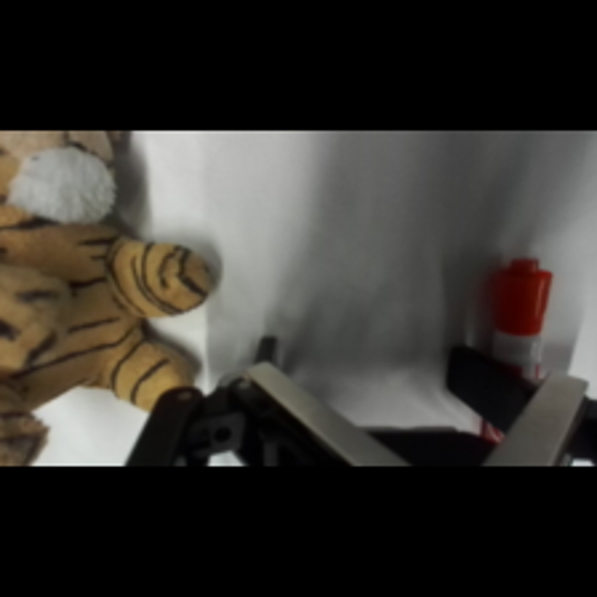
**Where in the image can you see the white table? It may not be in the frame, in which case answer "none".**
<361, 241>

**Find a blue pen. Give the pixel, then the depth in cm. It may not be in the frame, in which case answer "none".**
none

**Determine whether the red pen is positioned farther from the camera than point <251, 379>. It may not be in the frame, in which case answer "none".**
yes

